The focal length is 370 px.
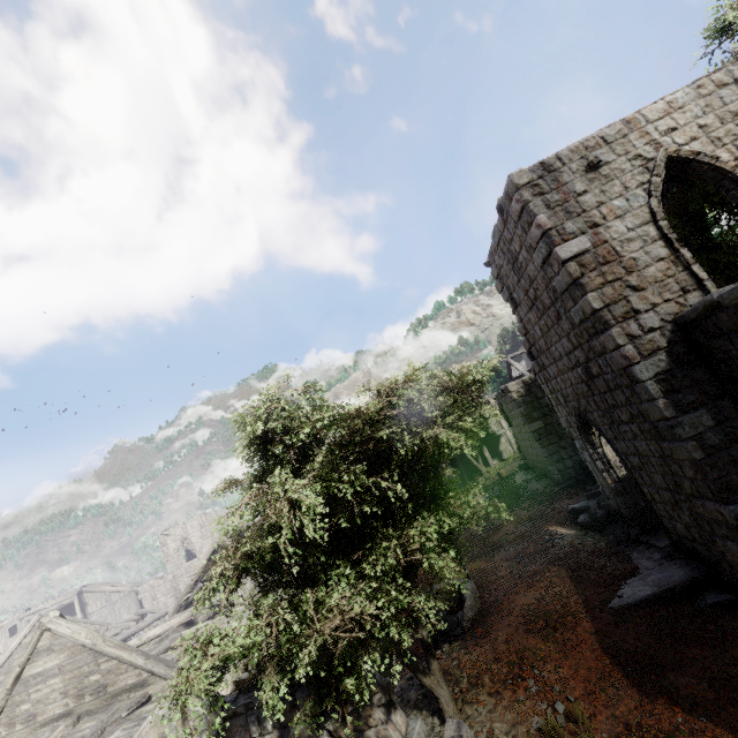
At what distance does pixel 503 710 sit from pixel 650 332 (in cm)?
802

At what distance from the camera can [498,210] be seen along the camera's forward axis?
9.72 m

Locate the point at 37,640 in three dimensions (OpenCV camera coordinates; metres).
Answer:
(-11.10, 9.10, 12.36)

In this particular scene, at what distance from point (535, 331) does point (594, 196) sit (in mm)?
4179

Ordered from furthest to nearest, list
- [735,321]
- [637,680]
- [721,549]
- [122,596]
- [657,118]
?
[122,596]
[657,118]
[721,549]
[637,680]
[735,321]

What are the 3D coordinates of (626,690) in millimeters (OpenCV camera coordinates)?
(4654, 5800, 6664)

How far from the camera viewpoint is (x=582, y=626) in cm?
827

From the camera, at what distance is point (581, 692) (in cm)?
699

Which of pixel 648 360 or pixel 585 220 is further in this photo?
pixel 585 220

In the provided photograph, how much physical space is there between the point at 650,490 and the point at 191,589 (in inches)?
917

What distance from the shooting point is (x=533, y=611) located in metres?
9.11

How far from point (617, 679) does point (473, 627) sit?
3.67 m

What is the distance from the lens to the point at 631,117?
8367 millimetres

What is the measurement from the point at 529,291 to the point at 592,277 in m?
2.59

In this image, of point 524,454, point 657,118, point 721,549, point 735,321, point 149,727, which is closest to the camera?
point 735,321

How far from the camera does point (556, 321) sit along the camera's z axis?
31.9 feet

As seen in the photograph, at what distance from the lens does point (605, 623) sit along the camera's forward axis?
814 centimetres

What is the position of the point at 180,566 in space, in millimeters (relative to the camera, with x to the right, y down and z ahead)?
(-21252, 22292, 41594)

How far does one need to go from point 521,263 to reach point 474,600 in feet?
31.6

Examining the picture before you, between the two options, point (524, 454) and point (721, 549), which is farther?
point (524, 454)

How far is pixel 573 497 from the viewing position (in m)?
15.4

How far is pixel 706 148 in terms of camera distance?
313 inches

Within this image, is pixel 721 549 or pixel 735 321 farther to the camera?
pixel 721 549
